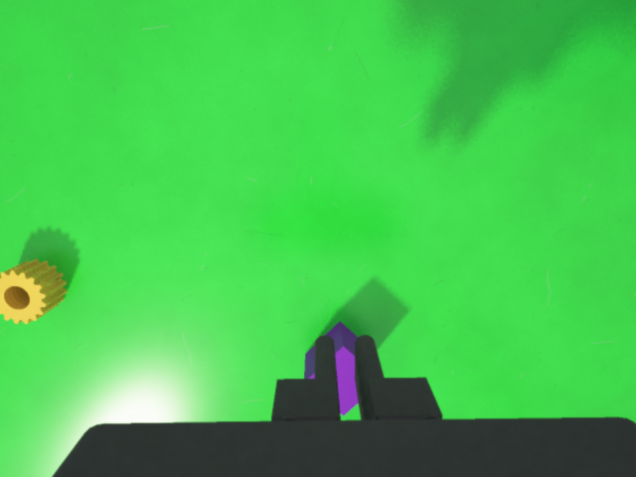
gap between jaw tips and the gear located at <38, 287>?
167 mm.
Advance the TCP 100 mm along its approach direction: would it remain short of point <159, 288>?
Nope.
What is the two-direction offset between the gripper axis and point <128, 38>?
Left by 102 mm; up by 125 mm.
Please report the distance between the fingertips and point <145, 307>.
137 mm.
how much to nudge the hand left or right for point <159, 288>
Left by 99 mm.
Along the gripper's pointing direction, how far is the fingertip plane from point <128, 38>?
85 mm.
